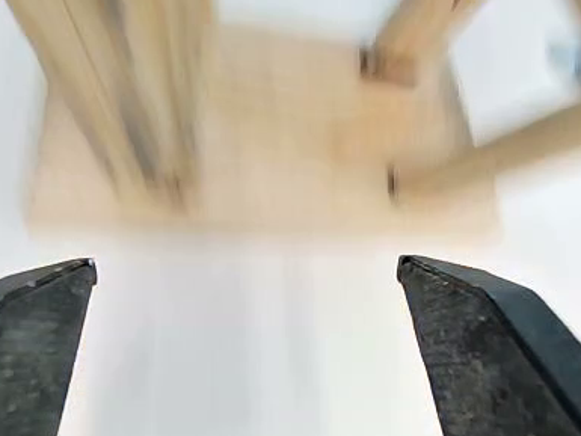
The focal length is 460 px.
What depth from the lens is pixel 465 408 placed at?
7.5 centimetres

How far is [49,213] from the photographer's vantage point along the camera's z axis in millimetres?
198

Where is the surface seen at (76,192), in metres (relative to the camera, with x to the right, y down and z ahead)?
(-0.099, -0.012, 0.205)

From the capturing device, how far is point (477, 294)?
0.07m

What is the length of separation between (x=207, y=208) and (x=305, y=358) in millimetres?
85

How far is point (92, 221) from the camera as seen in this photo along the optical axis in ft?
0.66

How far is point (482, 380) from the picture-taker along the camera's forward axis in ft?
0.23

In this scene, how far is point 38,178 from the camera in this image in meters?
0.20

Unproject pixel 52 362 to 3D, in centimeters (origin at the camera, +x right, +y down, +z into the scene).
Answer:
(-4.3, 2.6, 7.6)

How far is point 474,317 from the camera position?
73 mm

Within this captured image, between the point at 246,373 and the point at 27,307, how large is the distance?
0.459 feet

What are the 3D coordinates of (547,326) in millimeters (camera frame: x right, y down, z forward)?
(34, 15, 65)

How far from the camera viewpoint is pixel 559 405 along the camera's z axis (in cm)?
5.6

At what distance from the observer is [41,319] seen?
0.07 metres
